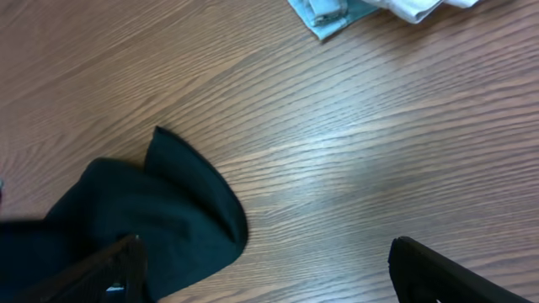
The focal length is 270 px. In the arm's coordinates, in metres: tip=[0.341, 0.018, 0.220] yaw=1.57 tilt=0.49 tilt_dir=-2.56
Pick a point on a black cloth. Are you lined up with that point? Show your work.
Black cloth: pixel (169, 202)
Spot straight below the gripper: (324, 176)
Offset right in the picture ≈ -0.200 m
Offset up in the picture ≈ -0.039 m
Picture right, in the arm's axes = (cos(yaw), sin(yaw)) = (cos(1.57), sin(1.57)) = (0.001, 1.000)
Picture up, in the arm's axes = (-sin(yaw), cos(yaw)) = (-1.000, 0.001)
Move = offset right · picture right + offset up · picture up = -0.200 · (0.001, 1.000) + (-0.039) · (-1.000, 0.001) = (0.039, -0.200) m
Target = tip + move = (0.341, 0.018) + (0.039, -0.200) = (0.380, -0.182) m
Length of the move = √(0.039² + (-0.200)²) = 0.204 m
Lined up (within 0.02 m)? 0.204 ≥ 0.02, so no
